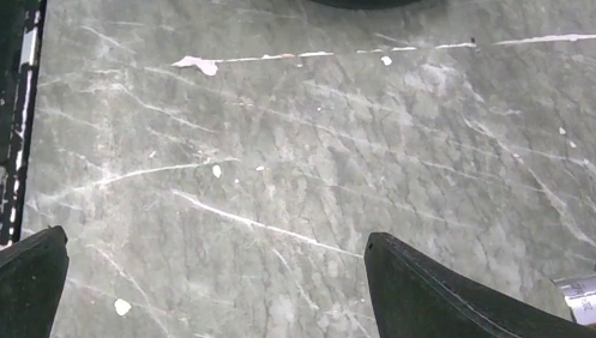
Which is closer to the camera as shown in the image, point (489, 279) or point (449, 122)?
point (489, 279)

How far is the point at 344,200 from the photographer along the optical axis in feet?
1.122

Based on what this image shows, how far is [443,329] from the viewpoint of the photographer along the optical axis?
0.319 feet

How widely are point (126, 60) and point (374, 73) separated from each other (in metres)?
0.180

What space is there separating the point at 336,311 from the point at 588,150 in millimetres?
194

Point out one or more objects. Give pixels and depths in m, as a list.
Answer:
- tabletop (292, 134): 0.357 m

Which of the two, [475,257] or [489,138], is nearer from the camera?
[475,257]

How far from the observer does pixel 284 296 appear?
32.0 centimetres

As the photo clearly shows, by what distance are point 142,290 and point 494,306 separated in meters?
0.265

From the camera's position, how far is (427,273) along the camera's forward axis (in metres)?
0.111

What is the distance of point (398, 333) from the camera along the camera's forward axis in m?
0.122

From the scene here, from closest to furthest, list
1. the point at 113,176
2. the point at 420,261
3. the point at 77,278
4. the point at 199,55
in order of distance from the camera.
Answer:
1. the point at 420,261
2. the point at 77,278
3. the point at 113,176
4. the point at 199,55

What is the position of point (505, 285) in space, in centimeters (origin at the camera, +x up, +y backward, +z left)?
(-7.0, -32.7, -12.3)

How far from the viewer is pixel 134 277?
321 millimetres

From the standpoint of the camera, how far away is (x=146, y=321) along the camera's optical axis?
312 millimetres

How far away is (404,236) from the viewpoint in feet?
1.101

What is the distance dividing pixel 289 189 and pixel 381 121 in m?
0.079

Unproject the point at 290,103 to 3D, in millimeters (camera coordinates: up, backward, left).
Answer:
(45, -365, 6)
